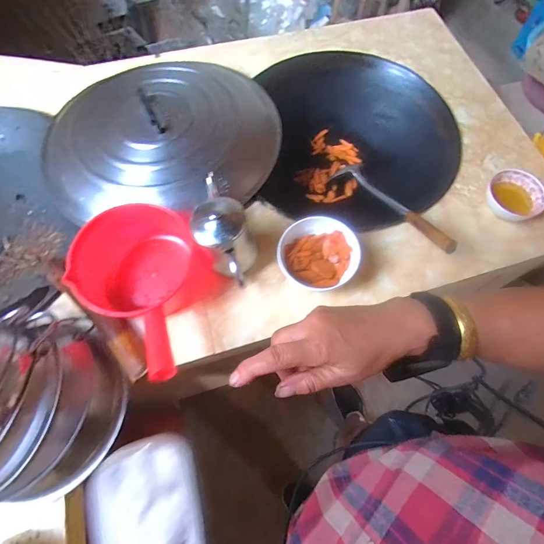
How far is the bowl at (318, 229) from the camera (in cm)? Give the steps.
Edges: (276, 253), (361, 253)
Actual size ≈ 15.4 cm
Apparent size = 361 - 276 = 85 px
Focal length ≈ 330 px
Depth = focal length * actual size / apparent size = 330 * 15.4 / 85 = 59.8 cm
